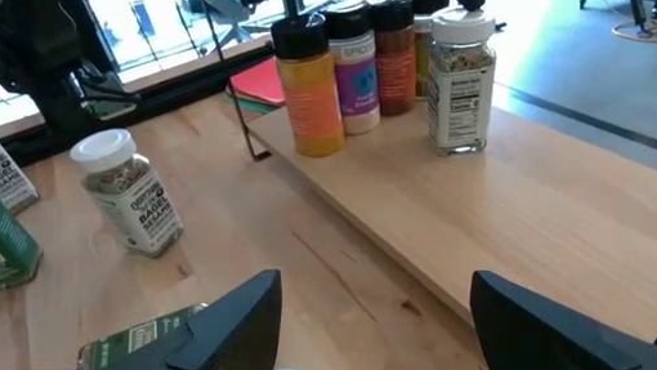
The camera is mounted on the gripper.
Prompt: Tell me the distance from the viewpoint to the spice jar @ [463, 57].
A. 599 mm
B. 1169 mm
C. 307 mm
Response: C. 307 mm

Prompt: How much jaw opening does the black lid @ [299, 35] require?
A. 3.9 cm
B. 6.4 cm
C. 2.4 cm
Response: A. 3.9 cm

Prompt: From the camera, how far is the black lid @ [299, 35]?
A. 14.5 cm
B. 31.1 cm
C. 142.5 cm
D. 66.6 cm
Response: B. 31.1 cm

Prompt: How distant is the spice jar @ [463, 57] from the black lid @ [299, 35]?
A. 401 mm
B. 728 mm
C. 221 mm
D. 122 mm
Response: D. 122 mm

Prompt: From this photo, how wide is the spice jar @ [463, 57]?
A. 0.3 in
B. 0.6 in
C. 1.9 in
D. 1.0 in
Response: C. 1.9 in

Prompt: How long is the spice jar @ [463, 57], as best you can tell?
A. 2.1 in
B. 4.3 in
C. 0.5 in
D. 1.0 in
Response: B. 4.3 in

